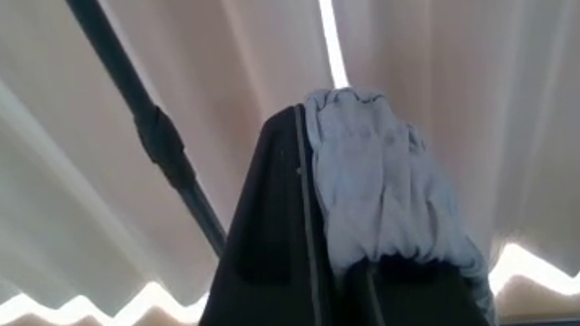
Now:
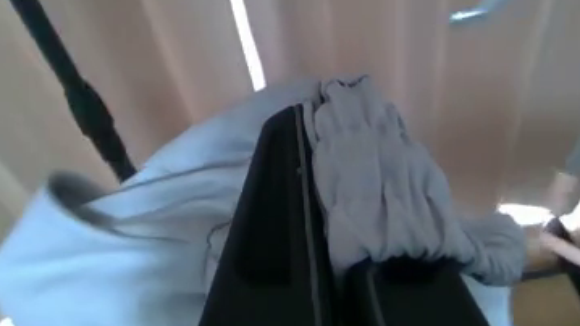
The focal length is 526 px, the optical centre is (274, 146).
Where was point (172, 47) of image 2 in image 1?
[251, 56]
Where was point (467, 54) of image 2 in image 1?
out of view
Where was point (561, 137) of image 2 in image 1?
out of view
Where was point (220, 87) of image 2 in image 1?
[301, 102]
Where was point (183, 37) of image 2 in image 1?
[265, 48]
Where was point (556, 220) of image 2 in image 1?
out of view
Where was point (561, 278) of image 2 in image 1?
out of view
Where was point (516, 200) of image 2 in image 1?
out of view
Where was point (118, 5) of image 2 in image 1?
[198, 11]
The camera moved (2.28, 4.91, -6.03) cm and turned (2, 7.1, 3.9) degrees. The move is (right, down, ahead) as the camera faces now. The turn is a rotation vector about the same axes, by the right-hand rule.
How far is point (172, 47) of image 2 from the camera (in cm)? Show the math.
Match in image 1: (251, 56)
Lens distortion: small
Without the rotation = (251, 56) rotated by (-2, -7.1, -3.9) degrees = (180, 78)
Shift in y = 78 − 47 = 31 px
Pixels from centre = 78 − 146 = -68 px
Depth = (focal length × move down − pixels from centre × move ahead) / shift = (526 × 4.91 − (-68) × (-6.03)) / 31 = (2582.66 − 410.04) / 31 = 2172.62 / 31 = 70.1 cm
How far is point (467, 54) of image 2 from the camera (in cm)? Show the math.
Match in image 1: out of view, so can't triangulate
Estimated depth ≈ 76.1 cm
